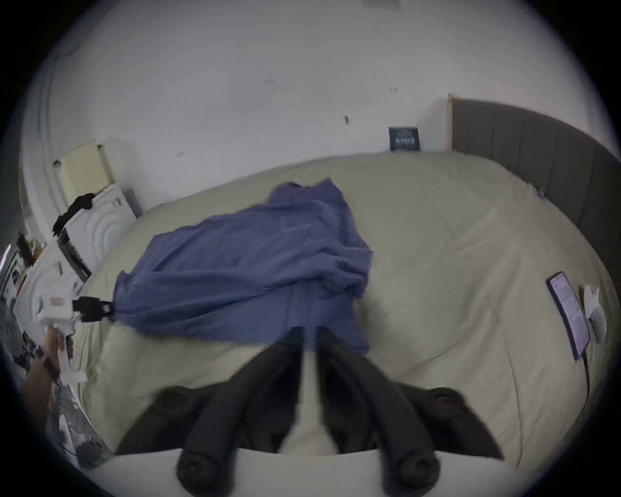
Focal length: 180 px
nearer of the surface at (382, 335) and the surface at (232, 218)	The surface at (382, 335)
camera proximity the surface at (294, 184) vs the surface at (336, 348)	The surface at (336, 348)
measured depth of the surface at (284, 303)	21.5 centimetres
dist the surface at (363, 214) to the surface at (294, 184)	19.9 centimetres
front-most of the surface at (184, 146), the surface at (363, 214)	The surface at (363, 214)
